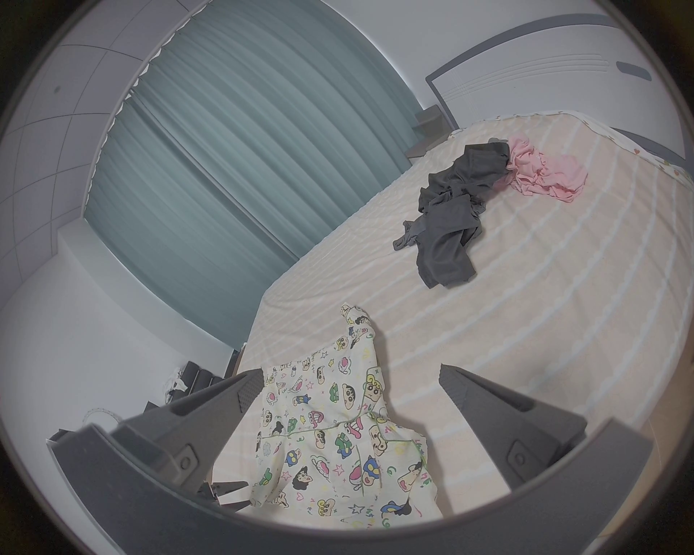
How far off is the spot at pixel (256, 136) from whoever took this picture in centimeters? Answer in a sentence.
The spot at pixel (256, 136) has a depth from the camera of 112.4 cm.
What depth does the camera see the spot at pixel (505, 318) at in centimeters? Answer in a sentence.
The depth of the spot at pixel (505, 318) is 26.1 cm.
What's the as-the-crow-flies distance from the spot at pixel (256, 136) to the spot at pixel (194, 227) in centimeters? Reply in plain English.
Straight-line distance, the spot at pixel (256, 136) to the spot at pixel (194, 227): 97.6 cm.
Tell me the distance from the viewpoint to the spot at pixel (428, 264). Report lengths in centimeters. Answer in a sentence.
The spot at pixel (428, 264) sits 39.5 cm from the camera.
Which is farther away in this picture, the spot at pixel (194, 227) or the spot at pixel (239, 120)? Answer in a sentence.
Of the spot at pixel (194, 227) and the spot at pixel (239, 120), the more remote from the camera is the spot at pixel (194, 227).
What's the depth to the spot at pixel (376, 136) in centimeters? Answer in a sentence.
The image puts the spot at pixel (376, 136) at a depth of 128.1 cm.
How far back from the lens is the spot at pixel (492, 238) in centimeters? Answer in a sentence.
Along the camera's viewing axis, the spot at pixel (492, 238) is 37.6 cm out.
